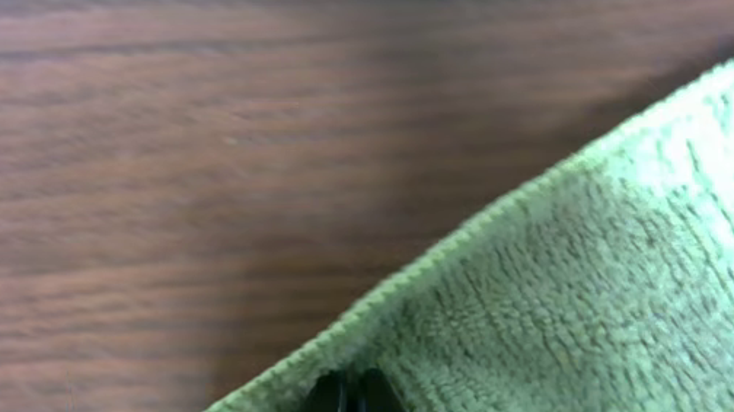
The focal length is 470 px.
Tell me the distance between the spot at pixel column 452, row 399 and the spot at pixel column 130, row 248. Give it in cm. 8.0 centimeters
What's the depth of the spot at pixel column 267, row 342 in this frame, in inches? 4.0 inches
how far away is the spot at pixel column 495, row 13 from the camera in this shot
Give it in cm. 11.8 centimeters
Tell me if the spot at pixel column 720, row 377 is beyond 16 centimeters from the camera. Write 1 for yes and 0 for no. 0
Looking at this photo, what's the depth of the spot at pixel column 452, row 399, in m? 0.095 meters
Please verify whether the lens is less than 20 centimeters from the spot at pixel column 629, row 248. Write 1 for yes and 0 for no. 1
